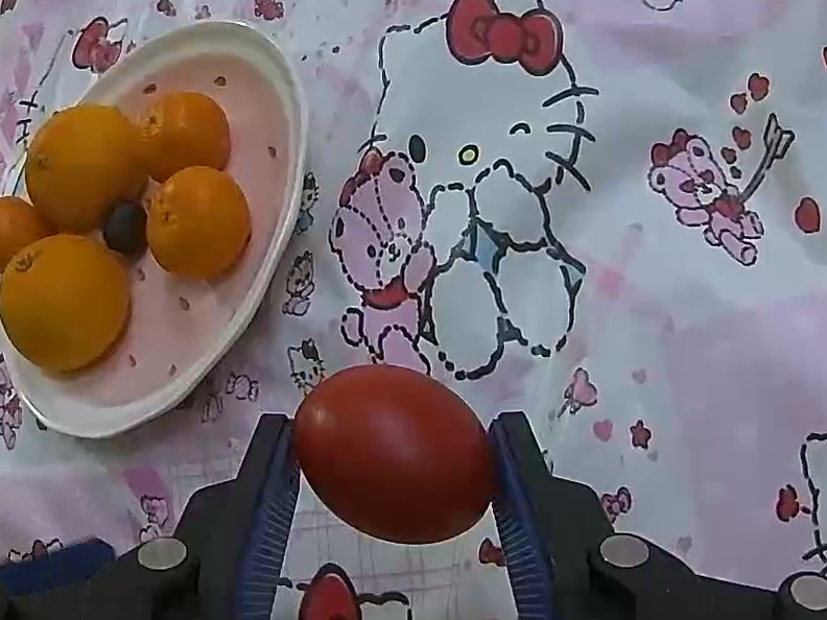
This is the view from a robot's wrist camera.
Operator: Suppose the red tomato at (386, 444) got nudged directly toward the mandarin at (195, 213). Would it move to the left or right in the image?
Robot: left
Operator: Pulled directly away from the camera, would the mandarin at (195, 213) lead the way ahead of the red tomato at (386, 444)?
Robot: yes
Operator: Supposing the image were spun a quarter turn four times, would the mandarin at (195, 213) lie to the left or right of the red tomato at (386, 444)?
Robot: left
Operator: If depth keying removed only the more distant of the red tomato at (386, 444) and the mandarin at (195, 213), would the mandarin at (195, 213) disappear from the picture?
Robot: yes
Operator: If you stood in front of the camera, facing it, which way, left or right, would you turn your head to look straight at the white plate at (184, 326)?
Robot: right
